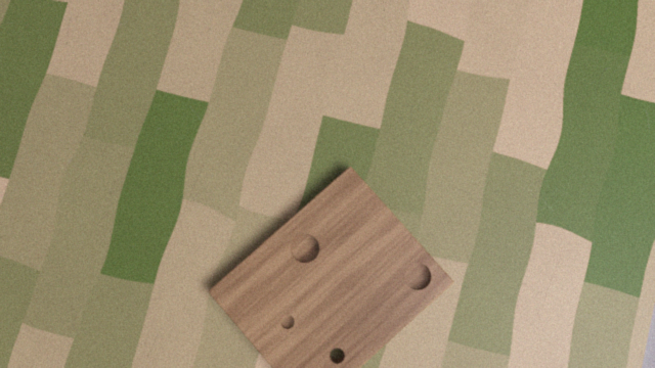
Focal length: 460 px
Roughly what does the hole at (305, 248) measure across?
1.5 cm.
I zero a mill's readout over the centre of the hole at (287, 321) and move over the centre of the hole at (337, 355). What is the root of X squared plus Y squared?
3.1 cm.
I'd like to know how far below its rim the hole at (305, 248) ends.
0.5 cm.
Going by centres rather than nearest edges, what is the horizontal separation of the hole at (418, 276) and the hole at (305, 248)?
6.1 cm.
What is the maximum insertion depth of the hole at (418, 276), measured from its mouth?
0.4 cm.
